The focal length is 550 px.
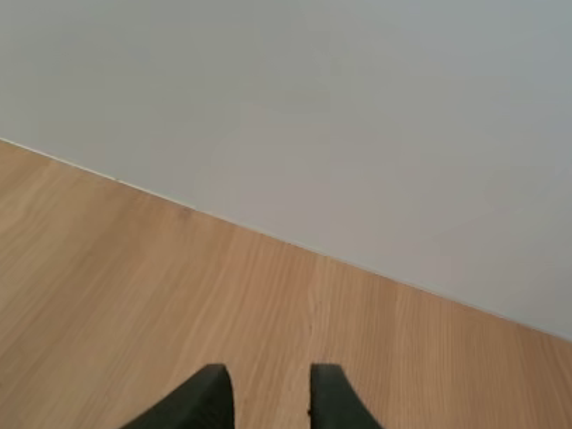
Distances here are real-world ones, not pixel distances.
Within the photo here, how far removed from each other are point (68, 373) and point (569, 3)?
0.419m

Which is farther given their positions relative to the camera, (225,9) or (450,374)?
(450,374)

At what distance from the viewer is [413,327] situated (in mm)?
483

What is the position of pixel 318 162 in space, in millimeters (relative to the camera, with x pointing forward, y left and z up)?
(472, -28, 44)

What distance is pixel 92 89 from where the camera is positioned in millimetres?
476

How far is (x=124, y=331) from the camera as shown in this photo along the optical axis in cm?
40.0

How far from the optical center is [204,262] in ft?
1.559

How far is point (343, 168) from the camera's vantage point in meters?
0.469

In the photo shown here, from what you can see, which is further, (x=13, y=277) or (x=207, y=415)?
(x=13, y=277)

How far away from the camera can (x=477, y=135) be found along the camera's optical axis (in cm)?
42.8

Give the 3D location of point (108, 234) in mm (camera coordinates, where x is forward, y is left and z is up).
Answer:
(472, 148, -17)

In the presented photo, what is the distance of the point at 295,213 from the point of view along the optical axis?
1.664ft

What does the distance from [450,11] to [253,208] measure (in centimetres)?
24.1

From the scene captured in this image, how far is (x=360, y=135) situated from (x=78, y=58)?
23.8cm

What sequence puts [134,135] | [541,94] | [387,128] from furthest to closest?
1. [134,135]
2. [387,128]
3. [541,94]

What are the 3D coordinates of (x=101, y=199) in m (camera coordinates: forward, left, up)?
(0.503, 0.164, 0.013)

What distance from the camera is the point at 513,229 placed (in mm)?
470

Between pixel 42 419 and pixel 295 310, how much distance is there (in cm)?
20.4

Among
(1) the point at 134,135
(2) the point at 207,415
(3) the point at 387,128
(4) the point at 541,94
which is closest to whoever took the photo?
(2) the point at 207,415

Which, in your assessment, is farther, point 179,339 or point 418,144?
point 418,144

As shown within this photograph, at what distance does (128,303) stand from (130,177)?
0.482ft

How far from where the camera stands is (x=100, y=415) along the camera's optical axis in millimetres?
346

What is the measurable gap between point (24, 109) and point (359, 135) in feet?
0.971
